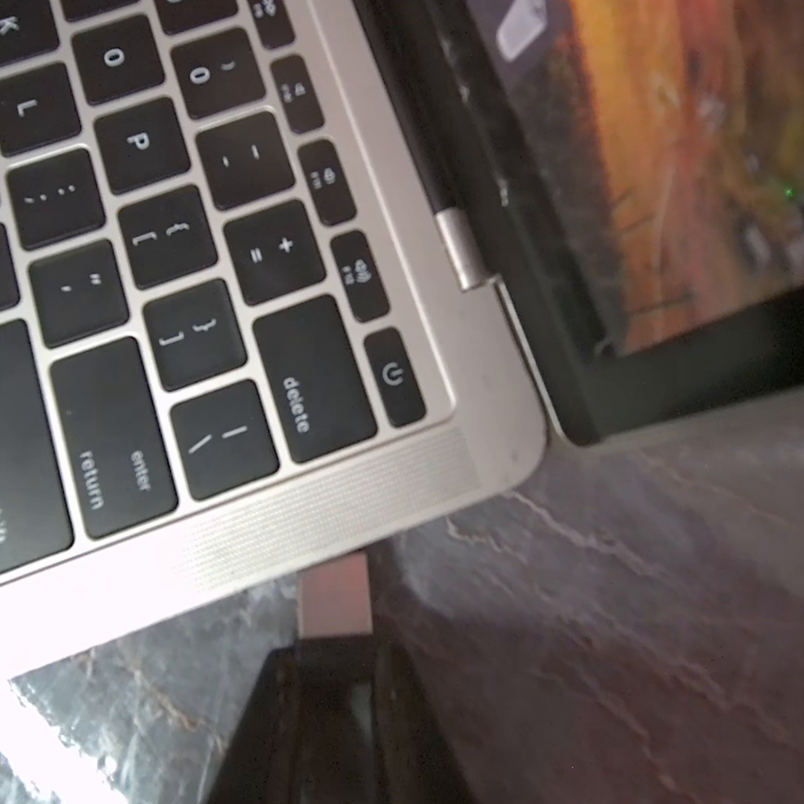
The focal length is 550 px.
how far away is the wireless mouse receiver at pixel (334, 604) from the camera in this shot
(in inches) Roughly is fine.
4

